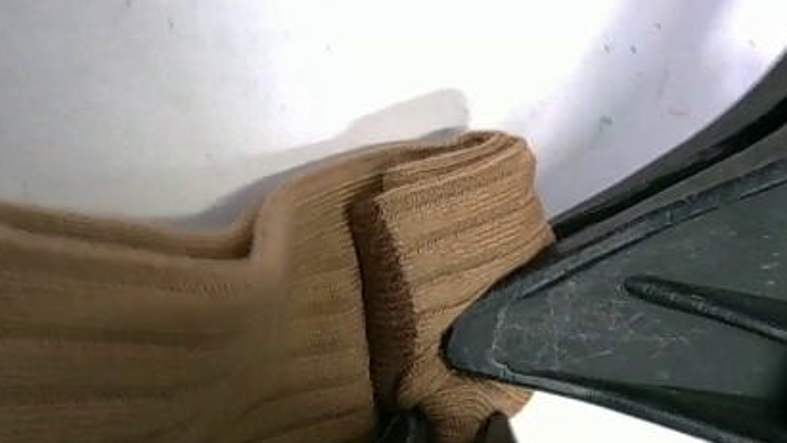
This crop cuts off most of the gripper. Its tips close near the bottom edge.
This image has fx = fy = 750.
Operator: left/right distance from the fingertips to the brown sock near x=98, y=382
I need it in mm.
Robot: Left 42 millimeters
